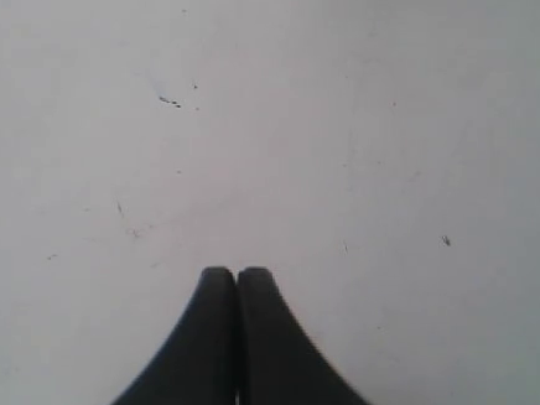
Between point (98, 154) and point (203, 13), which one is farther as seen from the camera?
point (203, 13)

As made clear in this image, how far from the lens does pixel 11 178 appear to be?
276mm

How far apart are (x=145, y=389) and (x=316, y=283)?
0.168m

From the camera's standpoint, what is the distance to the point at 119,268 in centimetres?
24.6

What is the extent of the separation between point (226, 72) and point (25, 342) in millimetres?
168

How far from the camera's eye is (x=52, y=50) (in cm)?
33.5

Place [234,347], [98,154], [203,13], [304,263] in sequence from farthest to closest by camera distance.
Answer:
[203,13]
[98,154]
[304,263]
[234,347]

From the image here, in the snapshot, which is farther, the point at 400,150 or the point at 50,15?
the point at 50,15

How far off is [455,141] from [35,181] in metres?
0.194

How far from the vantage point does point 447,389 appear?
21.7 centimetres

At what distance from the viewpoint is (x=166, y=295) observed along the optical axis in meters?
0.238

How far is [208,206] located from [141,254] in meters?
0.036

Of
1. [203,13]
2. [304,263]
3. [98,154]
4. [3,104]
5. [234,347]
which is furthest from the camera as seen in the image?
[203,13]

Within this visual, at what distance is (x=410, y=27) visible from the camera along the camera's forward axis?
13.51 inches

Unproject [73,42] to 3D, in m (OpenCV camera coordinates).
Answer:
(-0.113, -0.092, 0.339)

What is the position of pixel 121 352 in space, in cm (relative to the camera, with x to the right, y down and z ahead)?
(-5.4, 5.4, 22.4)

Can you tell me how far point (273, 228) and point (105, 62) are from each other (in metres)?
0.145

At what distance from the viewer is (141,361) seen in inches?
8.75

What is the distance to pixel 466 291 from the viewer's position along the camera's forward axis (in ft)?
0.786

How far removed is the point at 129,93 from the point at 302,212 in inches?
4.62

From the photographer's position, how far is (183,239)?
254mm

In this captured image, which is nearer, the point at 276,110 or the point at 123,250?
the point at 123,250

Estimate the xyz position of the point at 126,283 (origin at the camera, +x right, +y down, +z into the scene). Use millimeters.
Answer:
(-57, 32, 242)
